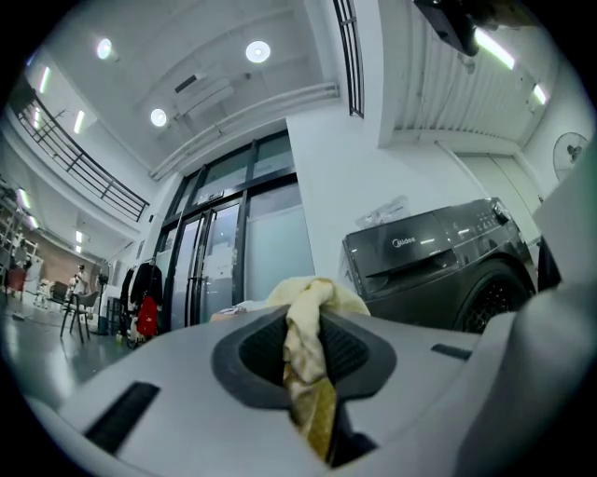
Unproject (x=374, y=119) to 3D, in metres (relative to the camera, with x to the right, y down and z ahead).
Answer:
(0.961, -1.527, 1.383)

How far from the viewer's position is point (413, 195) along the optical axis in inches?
46.63

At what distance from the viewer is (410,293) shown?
0.615 feet

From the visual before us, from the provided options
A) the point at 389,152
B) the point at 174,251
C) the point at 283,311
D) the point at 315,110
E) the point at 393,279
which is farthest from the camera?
the point at 315,110

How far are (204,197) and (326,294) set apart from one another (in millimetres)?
3197

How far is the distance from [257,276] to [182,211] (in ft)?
8.41

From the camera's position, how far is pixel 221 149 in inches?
130.24

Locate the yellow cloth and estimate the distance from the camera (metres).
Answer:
[306, 360], 0.085 metres

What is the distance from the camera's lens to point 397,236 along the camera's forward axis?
0.24m

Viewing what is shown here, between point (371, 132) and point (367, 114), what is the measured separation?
281mm

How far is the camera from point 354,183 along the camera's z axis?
1406mm

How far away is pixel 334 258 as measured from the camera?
1125 millimetres

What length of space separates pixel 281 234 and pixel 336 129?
6.635 feet

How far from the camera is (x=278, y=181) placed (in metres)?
2.22

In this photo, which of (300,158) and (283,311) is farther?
(300,158)

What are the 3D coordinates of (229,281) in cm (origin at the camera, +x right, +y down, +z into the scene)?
(-91.3, 57.6, 164.1)

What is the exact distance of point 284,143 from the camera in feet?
9.60

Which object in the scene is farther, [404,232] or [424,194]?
[424,194]
